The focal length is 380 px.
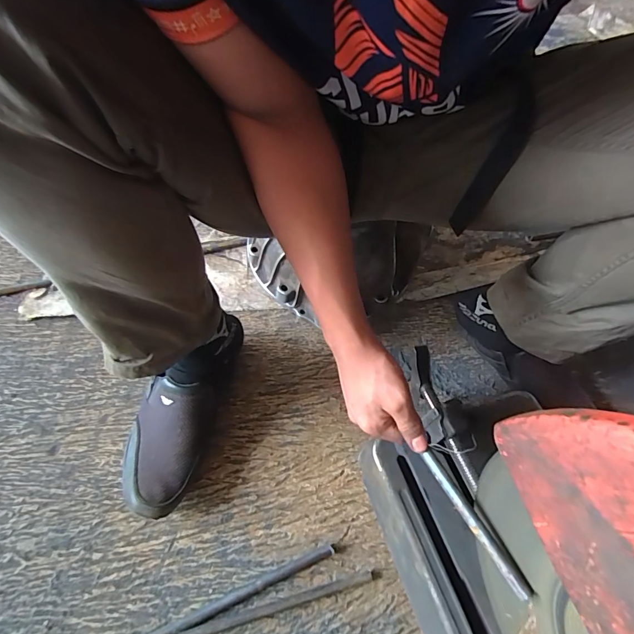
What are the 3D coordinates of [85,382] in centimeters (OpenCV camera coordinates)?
(-34.7, 9.7, 55.0)

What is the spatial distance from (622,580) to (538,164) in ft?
1.08

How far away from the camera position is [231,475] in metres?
0.51

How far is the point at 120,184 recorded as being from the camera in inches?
9.51

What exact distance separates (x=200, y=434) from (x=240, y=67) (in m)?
0.41

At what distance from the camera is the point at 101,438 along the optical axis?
20.22 inches

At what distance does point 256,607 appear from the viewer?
0.44 metres

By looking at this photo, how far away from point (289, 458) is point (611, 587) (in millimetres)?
381

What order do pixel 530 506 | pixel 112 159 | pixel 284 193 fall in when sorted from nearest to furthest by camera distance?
pixel 112 159 < pixel 530 506 < pixel 284 193

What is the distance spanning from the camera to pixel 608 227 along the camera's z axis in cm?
38.1

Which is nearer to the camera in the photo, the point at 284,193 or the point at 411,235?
the point at 284,193

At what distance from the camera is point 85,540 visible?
0.45 metres

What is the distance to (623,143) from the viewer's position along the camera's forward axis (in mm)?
319

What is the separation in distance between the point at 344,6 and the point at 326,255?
0.560 feet

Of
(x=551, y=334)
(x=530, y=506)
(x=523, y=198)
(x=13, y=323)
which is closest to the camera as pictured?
(x=530, y=506)

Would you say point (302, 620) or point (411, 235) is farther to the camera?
point (411, 235)

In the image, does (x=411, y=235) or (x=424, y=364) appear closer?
(x=424, y=364)

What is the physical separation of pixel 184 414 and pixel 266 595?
230 millimetres

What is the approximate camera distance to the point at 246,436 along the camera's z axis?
541 millimetres

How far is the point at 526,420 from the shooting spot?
252 millimetres

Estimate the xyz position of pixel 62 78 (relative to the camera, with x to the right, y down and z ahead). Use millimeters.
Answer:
(-128, -120, 180)

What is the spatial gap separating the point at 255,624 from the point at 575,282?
521 mm

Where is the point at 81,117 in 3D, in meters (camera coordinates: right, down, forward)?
(-0.128, -0.108, 0.195)
